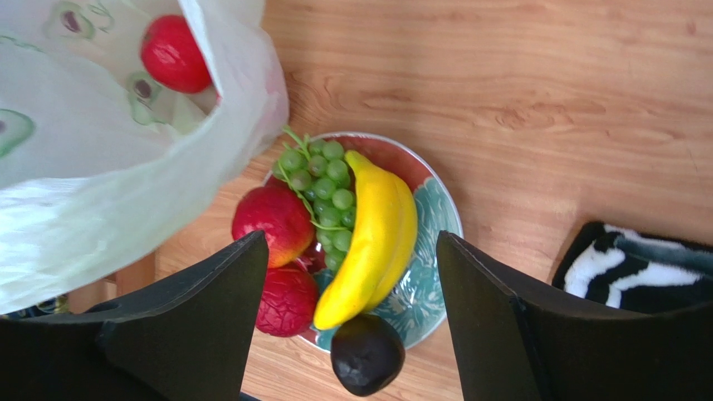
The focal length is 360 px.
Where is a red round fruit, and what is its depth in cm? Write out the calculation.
Location: (270, 210)
Edge pixels: (242, 198), (305, 249)
Apparent span = √((305 - 242)² + (249 - 198)²) = 81 px
Physical span ≈ 7.1 cm
Depth = focal length · physical span / apparent span = 360 · 7.1 / 81 = 31.6 cm
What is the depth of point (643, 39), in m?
0.276
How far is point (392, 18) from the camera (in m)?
0.337
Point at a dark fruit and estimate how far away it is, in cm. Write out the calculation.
Location: (367, 346)
Edge pixels: (335, 372), (398, 335)
Apparent span = √((398 - 335)² + (372 - 335)²) = 73 px
Physical span ≈ 6.1 cm
Depth = focal length · physical span / apparent span = 360 · 6.1 / 73 = 30.1 cm
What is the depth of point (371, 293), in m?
0.296
